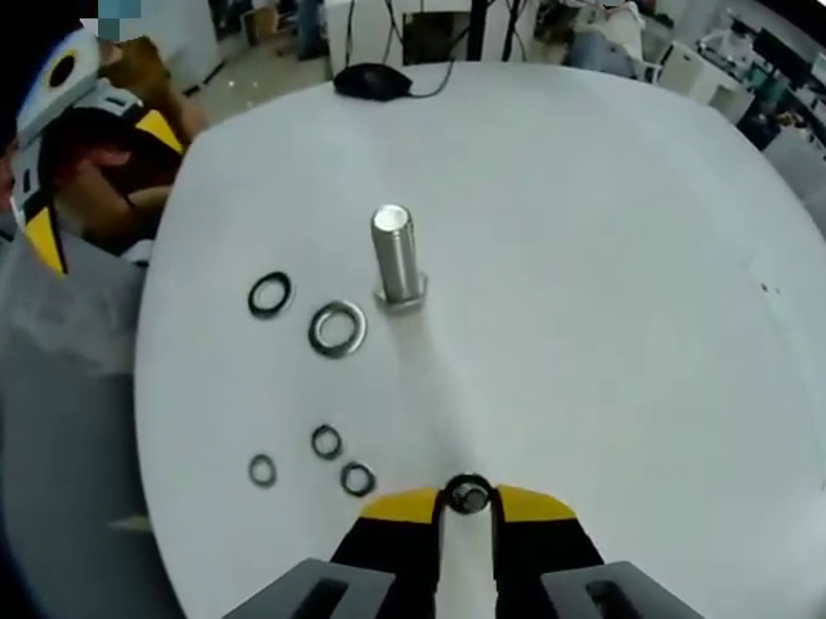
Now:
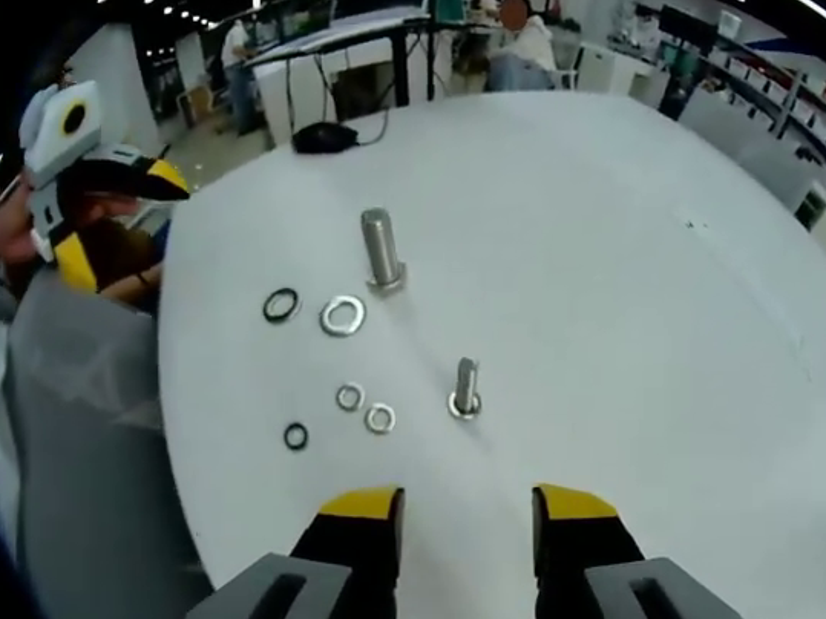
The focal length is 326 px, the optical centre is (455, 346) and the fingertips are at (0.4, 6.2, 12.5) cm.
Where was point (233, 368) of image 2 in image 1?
[207, 364]
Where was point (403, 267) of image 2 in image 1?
[424, 280]
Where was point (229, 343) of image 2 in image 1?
[207, 331]
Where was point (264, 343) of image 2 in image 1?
[243, 342]
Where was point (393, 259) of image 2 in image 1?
[410, 272]
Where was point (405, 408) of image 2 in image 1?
[391, 465]
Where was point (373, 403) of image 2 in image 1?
[352, 453]
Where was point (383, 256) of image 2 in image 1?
[398, 268]
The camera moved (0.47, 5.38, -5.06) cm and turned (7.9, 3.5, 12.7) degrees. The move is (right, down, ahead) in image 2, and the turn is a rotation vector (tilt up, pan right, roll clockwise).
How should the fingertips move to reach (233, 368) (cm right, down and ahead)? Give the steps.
In image 1: (207, 364)
Lens distortion: too large to triangulate
Depth ≈ 20.8 cm
Right of the camera ≈ -17.1 cm
Down from the camera ≈ 1.7 cm
From the fingertips = (right, down, depth) - fingertips = (-17.1, 1.7, 20.8) - (0.4, 6.2, 12.5) = (-17.5, -4.5, 8.3) cm
If I closed now, would that point be between the fingertips? no
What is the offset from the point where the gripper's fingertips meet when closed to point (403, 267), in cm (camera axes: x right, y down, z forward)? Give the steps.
In image 1: (424, 280)
Lens distortion: small
Without the rotation = (424, 280) rotated by (-7.9, -3.5, -12.7) degrees = (396, 336)
Disparity in y = 336 - 267 = 69 px
Pixels from centre = 336 - 346 = -10 px
Depth = (focal length * move down - pixels from centre * move ahead) / disparity = (326 * 5.38 - (-10) * (-5.06)) / 69 = (1753.88 - 50.6) / 69 = 1703.28 / 69 = 24.7 cm
Right of the camera ≈ -4.0 cm
Down from the camera ≈ -6.1 cm
From the fingertips = (right, down, depth) - fingertips = (-4.0, -6.1, 24.7) - (0.4, 6.2, 12.5) = (-4.4, -12.3, 12.2) cm
If I closed now, would that point be between the fingertips? no
